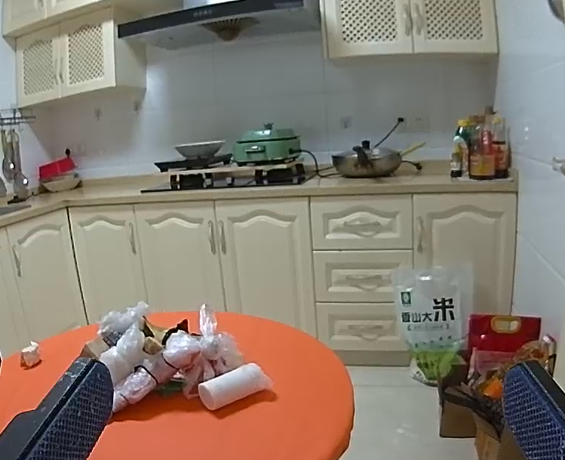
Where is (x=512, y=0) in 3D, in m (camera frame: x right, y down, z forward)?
(0.858, -0.869, 1.443)

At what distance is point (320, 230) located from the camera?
1.856m

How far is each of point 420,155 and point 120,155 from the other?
1.669 metres

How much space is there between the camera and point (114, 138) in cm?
256.4

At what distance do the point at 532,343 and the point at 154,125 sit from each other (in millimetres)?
2154

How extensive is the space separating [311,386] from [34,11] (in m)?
2.603

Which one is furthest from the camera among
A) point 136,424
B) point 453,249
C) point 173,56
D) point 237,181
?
point 173,56

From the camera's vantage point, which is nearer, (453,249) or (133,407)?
(133,407)

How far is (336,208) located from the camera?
1.822 metres

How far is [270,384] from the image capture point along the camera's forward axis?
0.594 metres

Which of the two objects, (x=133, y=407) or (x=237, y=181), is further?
(x=237, y=181)

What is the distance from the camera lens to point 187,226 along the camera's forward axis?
199.9cm

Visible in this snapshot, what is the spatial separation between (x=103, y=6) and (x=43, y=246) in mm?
1278

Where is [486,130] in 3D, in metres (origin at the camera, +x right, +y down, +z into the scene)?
(0.803, -0.396, 1.687)

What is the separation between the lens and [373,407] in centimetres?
164.3

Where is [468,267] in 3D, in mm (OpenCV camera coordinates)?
(716, 147, 1695)

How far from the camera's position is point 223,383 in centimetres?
56.5

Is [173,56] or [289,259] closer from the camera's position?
[289,259]

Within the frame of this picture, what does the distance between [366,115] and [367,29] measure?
467mm

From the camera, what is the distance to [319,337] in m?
1.963

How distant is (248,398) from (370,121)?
188.0cm

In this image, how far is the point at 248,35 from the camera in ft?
7.485

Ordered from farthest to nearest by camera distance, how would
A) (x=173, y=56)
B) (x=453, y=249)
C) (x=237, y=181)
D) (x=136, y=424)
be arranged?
(x=173, y=56) > (x=237, y=181) > (x=453, y=249) > (x=136, y=424)
